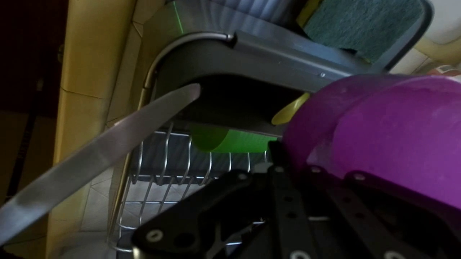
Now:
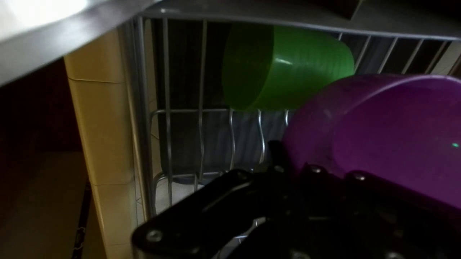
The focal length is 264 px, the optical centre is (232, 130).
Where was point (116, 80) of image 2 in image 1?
[101, 95]
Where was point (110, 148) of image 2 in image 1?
[81, 143]
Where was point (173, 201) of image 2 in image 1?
[128, 191]
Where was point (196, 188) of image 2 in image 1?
[150, 184]
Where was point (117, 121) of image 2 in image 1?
[93, 124]
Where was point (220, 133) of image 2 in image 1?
[179, 148]
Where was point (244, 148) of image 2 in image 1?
[194, 159]
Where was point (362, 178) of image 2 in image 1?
on the gripper
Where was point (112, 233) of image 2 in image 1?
[61, 209]
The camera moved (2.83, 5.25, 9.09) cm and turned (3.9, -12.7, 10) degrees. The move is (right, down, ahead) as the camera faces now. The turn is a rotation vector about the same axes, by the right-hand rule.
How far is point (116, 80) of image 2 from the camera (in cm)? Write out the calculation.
Same point in image 1: (101, 95)
Lens distortion: small
Corrected for the turn = (101, 95) rotated by (-3.9, 12.7, -10) degrees = (166, 132)
Parallax in y = 132 - 80 = 52 px
Pixels from centre = 132 - 130 = 2 px
Depth = (focal length * move down - pixels from centre * move ahead) / parallax = (264 * 5.25 - 2 * 9.09) / 52 = (1386 - 18.18) / 52 = 1367.82 / 52 = 26.3 cm
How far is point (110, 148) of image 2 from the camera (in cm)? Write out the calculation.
Same point in image 1: (81, 143)
Lens distortion: small
Corrected for the turn = (81, 143) rotated by (-3.9, 12.7, -10) degrees = (155, 178)
Parallax in x = 155 - 110 = 45 px
Pixels from centre = 155 - 232 = -77 px
Depth = (focal length * move right - pixels from centre * move ahead) / parallax = (264 * 2.83 - (-77) * 9.09) / 45 = (747.12 - (-699.93)) / 45 = 1447.05 / 45 = 32.2 cm
